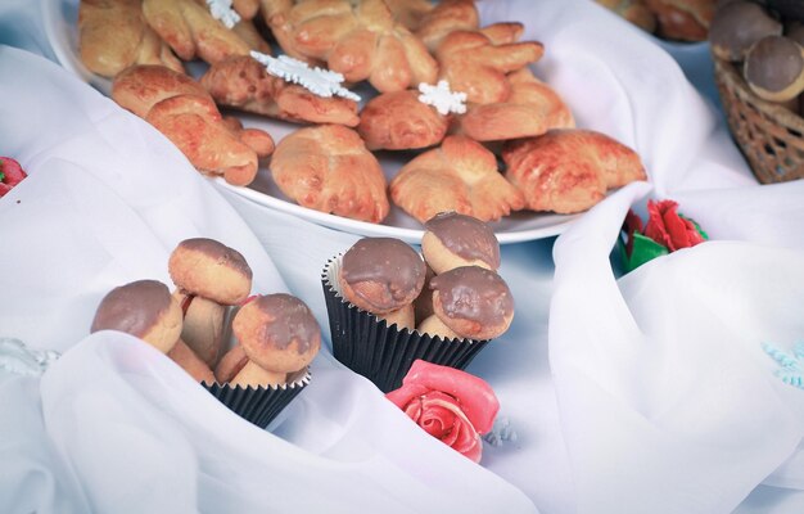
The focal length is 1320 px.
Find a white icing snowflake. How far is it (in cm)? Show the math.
Pixel: (306, 76)
Edges: (252, 54), (358, 97)
Apparent size = √((358 - 252)² + (97 - 54)²) = 114 px
True size ≈ 5.5 cm
Distance = focal length × true size / apparent size = 1320 × 5.5 / 114 = 63.7 cm
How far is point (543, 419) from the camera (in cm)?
53.2
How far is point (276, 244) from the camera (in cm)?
57.6
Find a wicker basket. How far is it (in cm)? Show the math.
Pixel: (760, 127)
Edges: (713, 57), (795, 179)
Apparent size = √((795 - 713)² + (179 - 57)²) = 147 px
True size ≈ 7.6 cm
Distance = focal length × true size / apparent size = 1320 × 7.6 / 147 = 68.2 cm
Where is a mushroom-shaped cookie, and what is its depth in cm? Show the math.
Pixel: (207, 291)
Edges: (206, 361), (208, 239)
Apparent size = √((208 - 206)² + (361 - 239)²) = 122 px
True size ≈ 4.4 cm
Distance = focal length × true size / apparent size = 1320 × 4.4 / 122 = 47.6 cm
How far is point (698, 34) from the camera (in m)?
0.80
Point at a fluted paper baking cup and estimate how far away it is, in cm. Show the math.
Pixel: (384, 339)
Edges: (328, 314), (461, 369)
Apparent size = √((461 - 328)² + (369 - 314)²) = 144 px
True size ≈ 5.7 cm
Distance = focal length × true size / apparent size = 1320 × 5.7 / 144 = 52.2 cm
